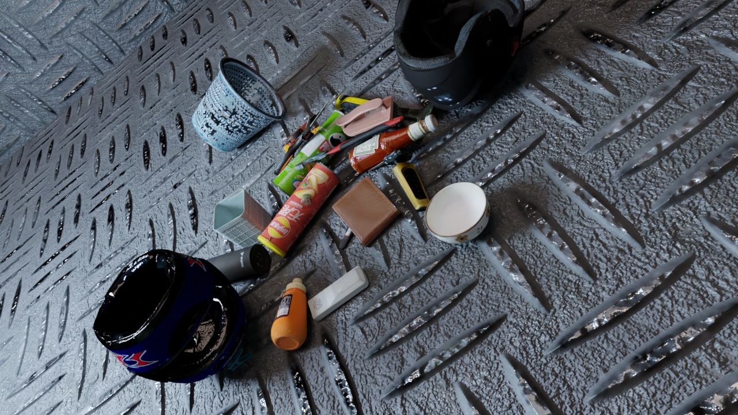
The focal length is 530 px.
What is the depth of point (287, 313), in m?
0.98
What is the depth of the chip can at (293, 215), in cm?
116.7
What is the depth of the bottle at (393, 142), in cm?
111.8
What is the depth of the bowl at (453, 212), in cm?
92.0
